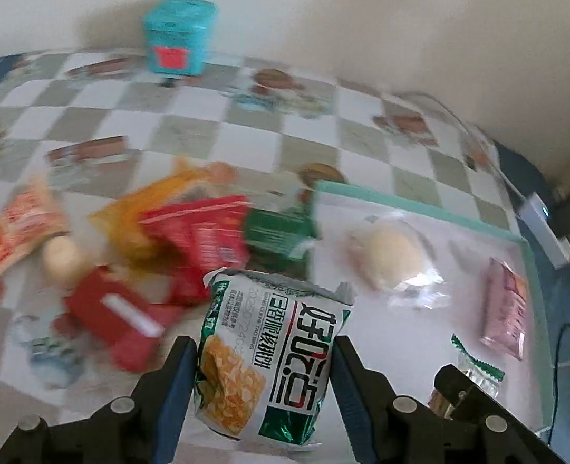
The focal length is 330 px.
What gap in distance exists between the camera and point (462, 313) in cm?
28.4

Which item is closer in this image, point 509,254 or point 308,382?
point 308,382

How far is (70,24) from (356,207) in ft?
1.628

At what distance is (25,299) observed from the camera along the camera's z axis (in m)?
0.198

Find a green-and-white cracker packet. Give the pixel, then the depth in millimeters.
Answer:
(276, 373), 103 millimeters

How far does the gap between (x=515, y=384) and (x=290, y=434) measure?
1.027 ft

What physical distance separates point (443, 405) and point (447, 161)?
34.5 centimetres

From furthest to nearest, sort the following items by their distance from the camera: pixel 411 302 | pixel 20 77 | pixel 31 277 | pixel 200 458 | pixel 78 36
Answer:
1. pixel 78 36
2. pixel 20 77
3. pixel 411 302
4. pixel 31 277
5. pixel 200 458

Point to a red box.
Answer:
(119,320)

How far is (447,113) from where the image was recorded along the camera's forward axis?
0.453 m

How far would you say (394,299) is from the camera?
0.274 metres

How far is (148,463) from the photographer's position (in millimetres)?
55

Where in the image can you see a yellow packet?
(134,217)

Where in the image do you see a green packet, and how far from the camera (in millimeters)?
[279, 230], 231 millimeters

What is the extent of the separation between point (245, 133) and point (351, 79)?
0.699ft

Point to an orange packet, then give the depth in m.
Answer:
[16,228], 0.195 m

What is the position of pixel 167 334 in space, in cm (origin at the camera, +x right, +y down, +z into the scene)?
(-8.0, 6.9, 20.3)

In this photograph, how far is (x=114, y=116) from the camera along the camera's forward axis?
314mm

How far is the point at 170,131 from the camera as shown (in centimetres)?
31.7

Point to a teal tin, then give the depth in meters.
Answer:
(180, 35), 0.312 meters

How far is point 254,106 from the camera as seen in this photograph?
1.197 ft

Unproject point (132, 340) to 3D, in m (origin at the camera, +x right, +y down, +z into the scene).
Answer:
(-0.096, 0.067, 0.180)

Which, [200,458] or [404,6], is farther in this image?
[404,6]
